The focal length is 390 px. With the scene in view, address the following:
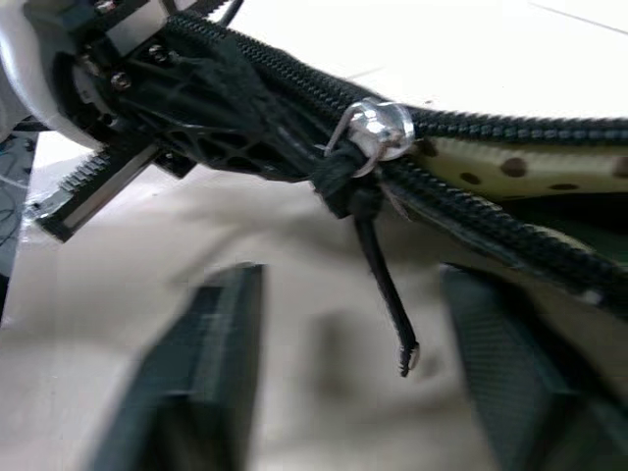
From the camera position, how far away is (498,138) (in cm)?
7.1

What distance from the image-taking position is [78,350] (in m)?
0.166

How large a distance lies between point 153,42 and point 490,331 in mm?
120

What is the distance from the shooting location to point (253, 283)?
0.083 m

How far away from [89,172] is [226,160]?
0.134ft

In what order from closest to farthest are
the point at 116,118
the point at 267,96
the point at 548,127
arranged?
the point at 548,127, the point at 267,96, the point at 116,118

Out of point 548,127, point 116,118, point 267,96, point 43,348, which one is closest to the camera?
point 548,127

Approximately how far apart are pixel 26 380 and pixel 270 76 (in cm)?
16.3

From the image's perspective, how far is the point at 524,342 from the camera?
0.063m

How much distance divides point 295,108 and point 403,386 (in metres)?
0.086

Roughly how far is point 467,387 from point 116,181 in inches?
4.48

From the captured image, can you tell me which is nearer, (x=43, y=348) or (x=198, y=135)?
(x=198, y=135)

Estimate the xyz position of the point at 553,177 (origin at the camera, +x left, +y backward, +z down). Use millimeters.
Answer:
(-44, -70, -10)

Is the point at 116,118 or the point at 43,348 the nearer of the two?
the point at 116,118

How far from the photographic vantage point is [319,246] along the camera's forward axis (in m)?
0.162

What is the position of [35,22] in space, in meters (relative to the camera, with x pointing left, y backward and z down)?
(0.075, -0.104, -0.058)

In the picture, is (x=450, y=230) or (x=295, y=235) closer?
(x=450, y=230)

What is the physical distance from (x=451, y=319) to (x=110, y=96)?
117 millimetres

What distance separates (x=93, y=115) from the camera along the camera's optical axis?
12.5 centimetres

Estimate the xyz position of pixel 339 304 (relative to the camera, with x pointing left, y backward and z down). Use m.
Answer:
(-0.010, -0.138, 0.025)

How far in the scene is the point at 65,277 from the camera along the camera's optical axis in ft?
0.648

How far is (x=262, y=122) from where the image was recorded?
98 millimetres

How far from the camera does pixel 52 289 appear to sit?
194 mm
